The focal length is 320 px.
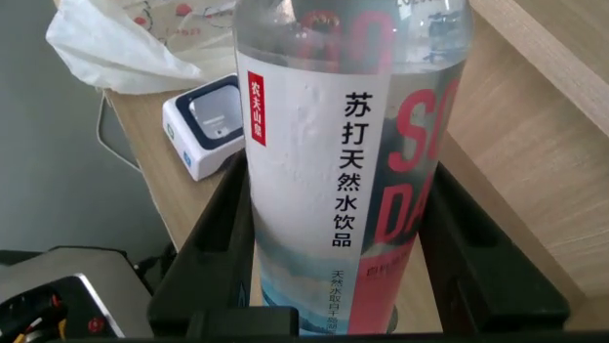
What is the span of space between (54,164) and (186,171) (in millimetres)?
928

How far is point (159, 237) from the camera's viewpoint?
1007 millimetres

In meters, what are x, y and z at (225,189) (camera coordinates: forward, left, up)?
(0.096, 0.024, -0.005)

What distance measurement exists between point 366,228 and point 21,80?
5.093 feet

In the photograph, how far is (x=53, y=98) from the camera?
3.793 ft

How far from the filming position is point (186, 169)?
1.345ft

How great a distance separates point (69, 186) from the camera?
40.22 inches

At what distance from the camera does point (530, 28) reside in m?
0.29

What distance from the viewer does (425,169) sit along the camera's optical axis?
0.276ft

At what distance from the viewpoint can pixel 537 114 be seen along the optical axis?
44.0 centimetres

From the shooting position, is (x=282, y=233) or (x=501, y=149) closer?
(x=282, y=233)

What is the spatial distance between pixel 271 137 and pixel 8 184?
129.0 centimetres

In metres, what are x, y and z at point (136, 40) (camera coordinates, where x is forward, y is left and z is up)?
(0.409, 0.219, 0.170)

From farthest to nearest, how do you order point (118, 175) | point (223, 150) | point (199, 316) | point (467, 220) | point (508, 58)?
point (118, 175) → point (508, 58) → point (223, 150) → point (467, 220) → point (199, 316)

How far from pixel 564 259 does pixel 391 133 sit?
564mm

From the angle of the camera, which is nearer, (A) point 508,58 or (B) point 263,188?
(B) point 263,188

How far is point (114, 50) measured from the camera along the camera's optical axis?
41.5 centimetres

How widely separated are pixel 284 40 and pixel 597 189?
0.52m

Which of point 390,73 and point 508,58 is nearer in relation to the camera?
point 390,73

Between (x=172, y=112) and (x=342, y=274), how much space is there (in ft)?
1.16

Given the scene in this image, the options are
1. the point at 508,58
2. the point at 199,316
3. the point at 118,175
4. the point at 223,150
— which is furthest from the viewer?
the point at 118,175

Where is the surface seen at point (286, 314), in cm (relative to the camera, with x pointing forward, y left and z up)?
(6.4, 0.4, -2.8)

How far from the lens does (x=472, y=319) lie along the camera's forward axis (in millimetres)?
71
